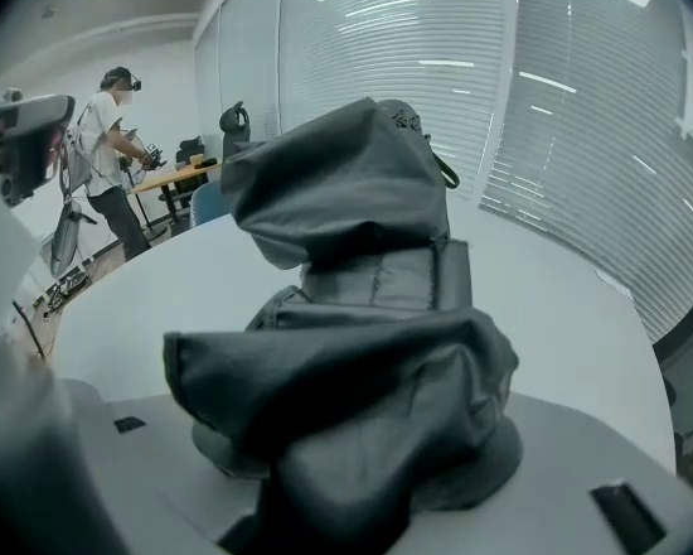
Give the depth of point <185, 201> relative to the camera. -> approximately 59.9 inches
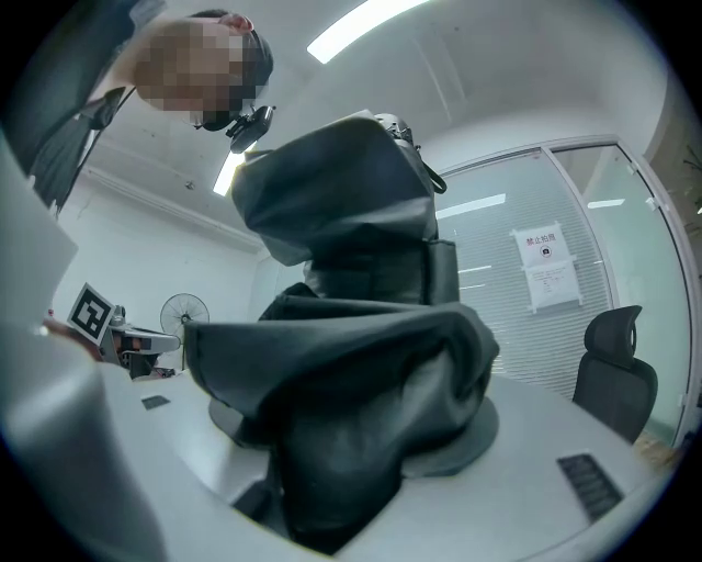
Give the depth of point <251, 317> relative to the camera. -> approximately 107.5 inches
